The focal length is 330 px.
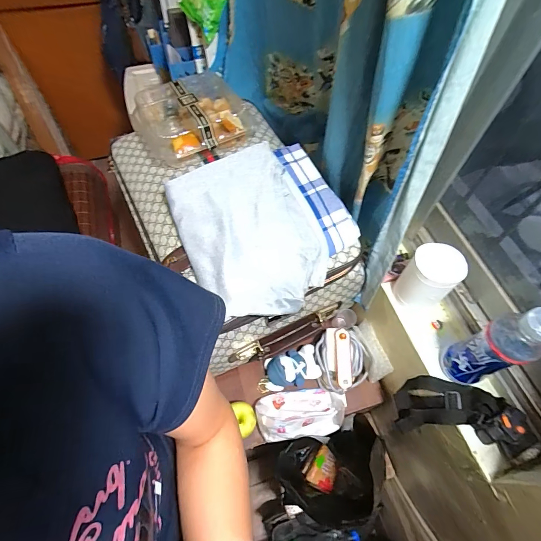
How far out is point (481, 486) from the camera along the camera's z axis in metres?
0.527

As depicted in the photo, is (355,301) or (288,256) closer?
(288,256)

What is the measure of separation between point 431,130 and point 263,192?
0.969 ft

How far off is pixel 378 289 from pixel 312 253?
0.628 ft

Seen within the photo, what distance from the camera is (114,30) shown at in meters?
1.101

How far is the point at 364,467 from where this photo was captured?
65.8 centimetres

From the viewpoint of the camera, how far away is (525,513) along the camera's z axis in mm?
461

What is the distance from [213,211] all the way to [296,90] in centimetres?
48.5

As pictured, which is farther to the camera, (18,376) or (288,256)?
(288,256)

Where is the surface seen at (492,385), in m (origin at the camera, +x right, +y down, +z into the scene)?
(0.372, 0.192, 0.555)

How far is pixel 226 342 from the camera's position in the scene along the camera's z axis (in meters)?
0.647

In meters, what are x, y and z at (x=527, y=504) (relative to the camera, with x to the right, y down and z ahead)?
(0.349, 0.318, 0.450)

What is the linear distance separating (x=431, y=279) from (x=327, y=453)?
52.7 cm

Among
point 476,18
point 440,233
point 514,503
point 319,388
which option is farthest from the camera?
point 319,388

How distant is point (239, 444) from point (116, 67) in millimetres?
1389

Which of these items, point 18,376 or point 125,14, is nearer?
point 18,376

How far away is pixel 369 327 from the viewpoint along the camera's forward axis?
748mm

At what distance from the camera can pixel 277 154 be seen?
2.198ft

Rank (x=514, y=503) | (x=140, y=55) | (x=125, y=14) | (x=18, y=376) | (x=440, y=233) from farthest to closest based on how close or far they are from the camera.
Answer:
(x=140, y=55)
(x=125, y=14)
(x=440, y=233)
(x=514, y=503)
(x=18, y=376)

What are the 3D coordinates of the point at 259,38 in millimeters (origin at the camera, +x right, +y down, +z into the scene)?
(-28, -576, 822)

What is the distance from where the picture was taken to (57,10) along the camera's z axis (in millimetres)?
1460

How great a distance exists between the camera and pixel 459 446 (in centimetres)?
55.0

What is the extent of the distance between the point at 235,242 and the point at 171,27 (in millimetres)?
875
